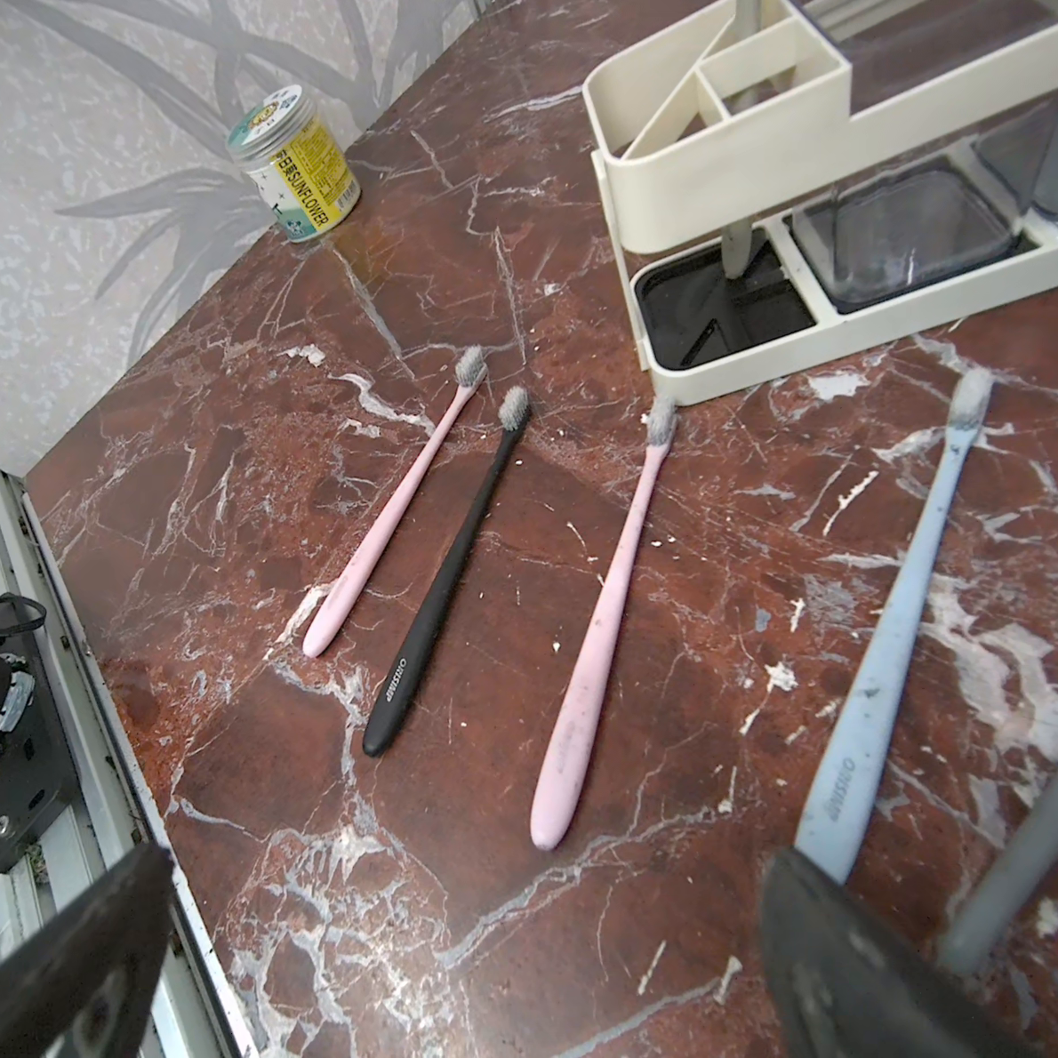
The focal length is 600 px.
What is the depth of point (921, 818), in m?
0.175
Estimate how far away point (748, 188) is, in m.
0.206
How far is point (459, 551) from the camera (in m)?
0.291
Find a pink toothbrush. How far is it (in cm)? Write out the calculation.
Location: (470, 366)
Edge pixels: (309, 656), (480, 350)
Apparent size = sqrt((480 - 309)^2 + (656 - 350)^2) = 351 px
Real size ≈ 18.2 cm
Distance = focal length * real size / apparent size = 600 * 18.2 / 351 = 31.1 cm
